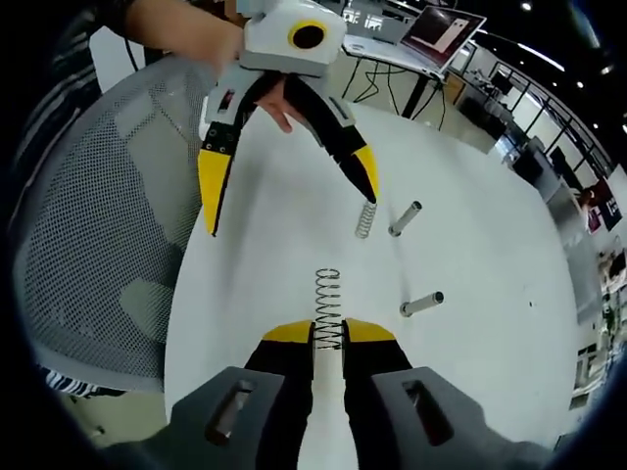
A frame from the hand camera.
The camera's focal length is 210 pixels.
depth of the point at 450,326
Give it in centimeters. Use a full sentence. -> Seen from the camera, the point at 450,326 lies at a depth of 20 cm.
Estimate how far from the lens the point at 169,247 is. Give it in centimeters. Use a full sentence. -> From the lens, the point at 169,247 is about 19 cm away.
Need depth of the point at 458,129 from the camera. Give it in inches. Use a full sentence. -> In this image, the depth of the point at 458,129 is roughly 104 in.
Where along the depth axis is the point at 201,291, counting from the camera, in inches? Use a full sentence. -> Looking through the camera, the point at 201,291 is about 7 in away.
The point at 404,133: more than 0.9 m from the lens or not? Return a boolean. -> false
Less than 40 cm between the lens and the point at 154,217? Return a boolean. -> true
